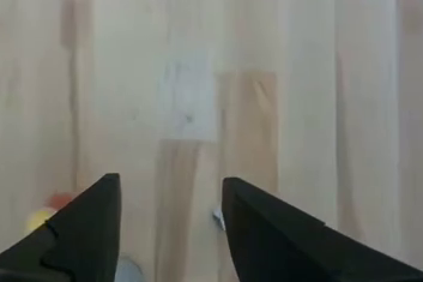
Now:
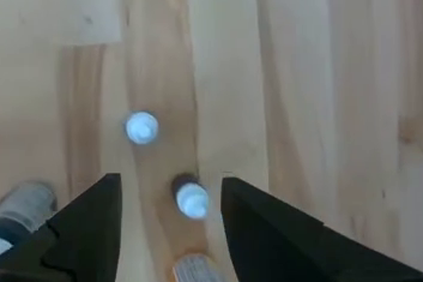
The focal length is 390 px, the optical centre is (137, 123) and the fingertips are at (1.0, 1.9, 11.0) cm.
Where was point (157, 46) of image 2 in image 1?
[247, 147]
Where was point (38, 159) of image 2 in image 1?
[131, 237]
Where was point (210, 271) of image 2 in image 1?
out of view
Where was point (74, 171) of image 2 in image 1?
[162, 252]
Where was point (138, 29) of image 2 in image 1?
[231, 131]
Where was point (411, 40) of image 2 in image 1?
out of view
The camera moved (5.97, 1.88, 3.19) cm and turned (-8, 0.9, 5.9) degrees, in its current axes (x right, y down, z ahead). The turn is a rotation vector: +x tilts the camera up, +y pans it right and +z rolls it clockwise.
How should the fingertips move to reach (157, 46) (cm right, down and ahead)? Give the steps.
In image 1: (247, 147)
Lens distortion: small
Corrected for the turn = (247, 147) rotated by (8, -0.9, -5.9) degrees = (240, 81)
Disparity in x = 240 - 157 = 83 px
Pixels from centre = 240 - 137 = 103 px
Depth = (focal length * move right - pixels from centre * move ahead) / disparity = (390 * 5.97 - 103 * 3.19) / 83 = (2328.3 - 328.57) / 83 = 1999.73 / 83 = 24.1 cm
Right of the camera = (x - centre x) * depth / focal length = (157 - 137) * 24.1 / 390 = 1.2 cm
Down from the camera = (y - centre y) * depth / focal length = (46 - 123) * 24.1 / 390 = -4.8 cm
Offset = (right, down, depth) - fingertips = (1.2, -4.8, 24.1) - (1.0, 1.9, 11.0) = (0.2, -6.7, 13.1) cm
Between the fingers? no
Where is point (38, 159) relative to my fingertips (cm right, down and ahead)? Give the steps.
In image 1: (131, 237)
Lens distortion: small
Corrected for the turn = (131, 237) rotated by (8, -0.9, -5.9) degrees = (134, 180)
Disparity in x = 134 - 38 = 96 px
Pixels from centre = 134 - 137 = -3 px
Depth = (focal length * move right - pixels from centre * move ahead) / disparity = (390 * 5.97 - (-3) * 3.19) / 96 = (2328.3 - (-9.57)) / 96 = 2337.87 / 96 = 24.4 cm
Right of the camera = (x - centre x) * depth / focal length = (38 - 137) * 24.4 / 390 = -6.2 cm
Down from the camera = (y - centre y) * depth / focal length = (159 - 123) * 24.4 / 390 = 2.3 cm
Offset = (right, down, depth) - fingertips = (-6.2, 2.3, 24.4) - (1.0, 1.9, 11.0) = (-7.2, 0.4, 13.4) cm
Between the fingers? no
